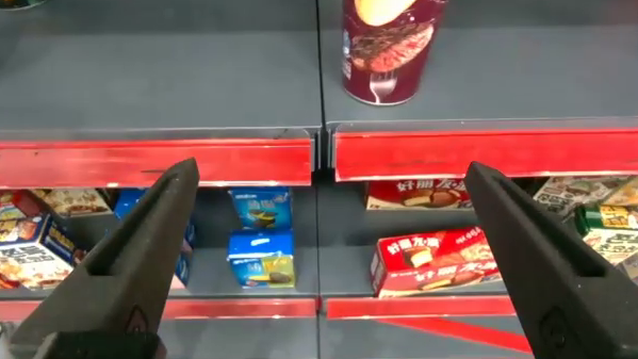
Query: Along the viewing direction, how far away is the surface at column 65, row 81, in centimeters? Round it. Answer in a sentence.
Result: The depth is 32 centimeters.
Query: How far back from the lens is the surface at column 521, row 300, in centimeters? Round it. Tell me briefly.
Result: Roughly 10 centimeters.
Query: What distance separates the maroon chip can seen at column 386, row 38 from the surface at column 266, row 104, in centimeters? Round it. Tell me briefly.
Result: roughly 11 centimeters
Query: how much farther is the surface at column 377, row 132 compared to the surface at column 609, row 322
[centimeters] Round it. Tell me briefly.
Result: By about 20 centimeters.
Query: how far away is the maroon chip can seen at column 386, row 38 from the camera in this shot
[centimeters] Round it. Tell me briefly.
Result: Approximately 24 centimeters.
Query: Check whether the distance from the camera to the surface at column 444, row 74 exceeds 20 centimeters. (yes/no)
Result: Yes.
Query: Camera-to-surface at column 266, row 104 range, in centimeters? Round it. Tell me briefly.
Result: 29 centimeters or so.
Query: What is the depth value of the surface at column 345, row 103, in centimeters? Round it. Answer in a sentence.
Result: The depth is 29 centimeters.
